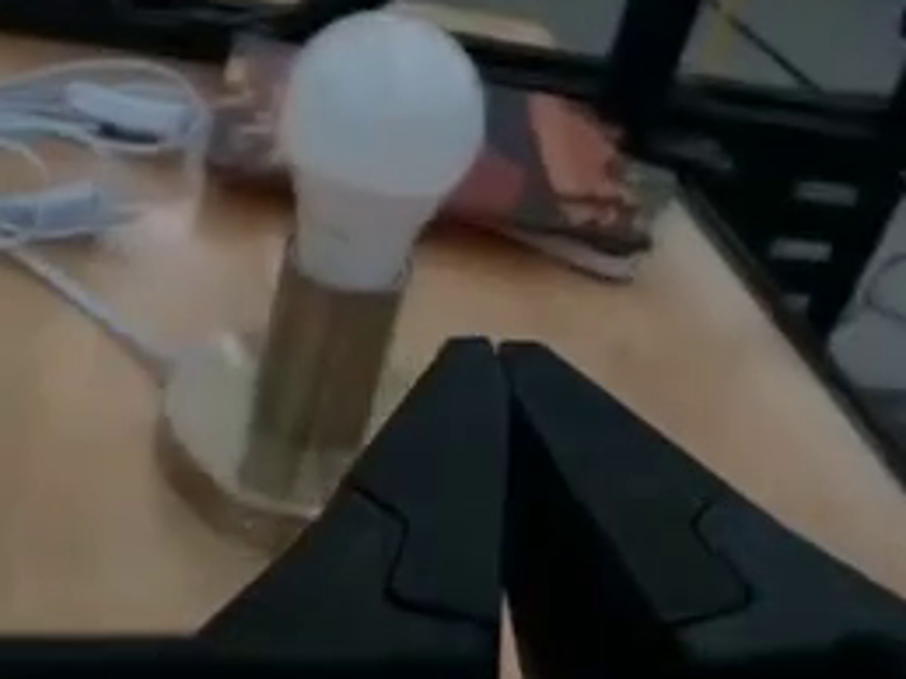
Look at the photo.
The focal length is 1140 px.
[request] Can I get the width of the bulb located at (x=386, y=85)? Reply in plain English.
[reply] The bulb located at (x=386, y=85) is approximately 55 millimetres in width.
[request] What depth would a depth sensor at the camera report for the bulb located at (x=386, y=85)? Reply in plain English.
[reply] In this image, the depth of the bulb located at (x=386, y=85) is roughly 316 millimetres.
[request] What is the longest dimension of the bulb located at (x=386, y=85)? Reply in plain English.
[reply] Along its longest axis, the bulb located at (x=386, y=85) measures 81 millimetres.
